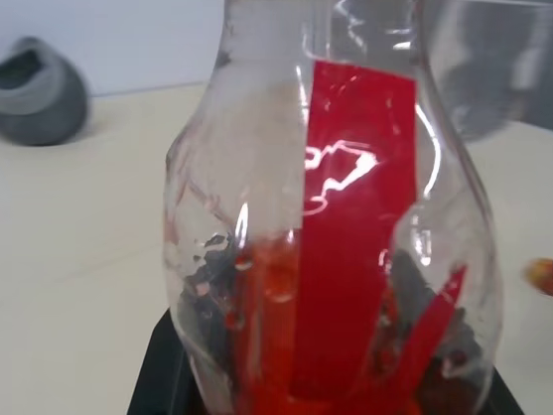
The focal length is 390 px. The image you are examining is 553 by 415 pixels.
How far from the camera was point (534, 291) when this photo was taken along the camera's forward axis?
0.867 ft

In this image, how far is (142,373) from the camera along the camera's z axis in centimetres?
6.2

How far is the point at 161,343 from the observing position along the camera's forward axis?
6.6 cm

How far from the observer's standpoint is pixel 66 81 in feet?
1.374

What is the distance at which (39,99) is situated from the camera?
1.338 feet

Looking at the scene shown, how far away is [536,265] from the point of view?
28.5 centimetres

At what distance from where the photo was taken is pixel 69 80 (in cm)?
42.2

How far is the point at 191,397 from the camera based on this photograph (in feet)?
0.192
